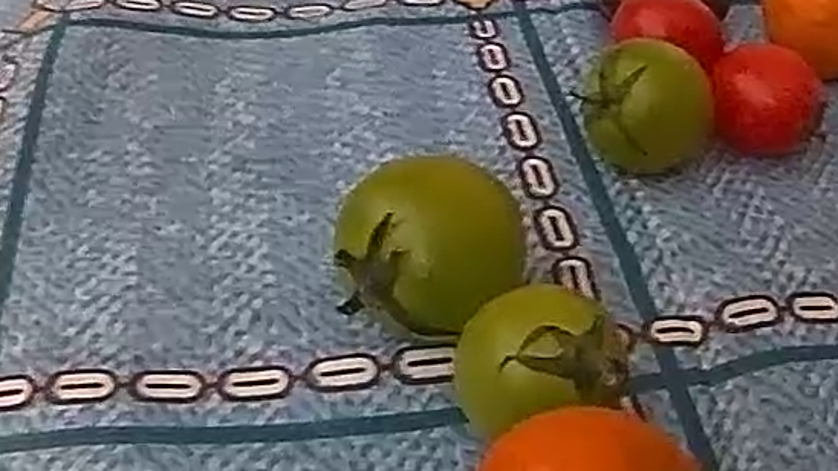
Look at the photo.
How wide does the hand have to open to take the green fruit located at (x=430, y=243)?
Approximately 3.3 centimeters.
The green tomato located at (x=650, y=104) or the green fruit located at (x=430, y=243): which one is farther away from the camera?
The green tomato.
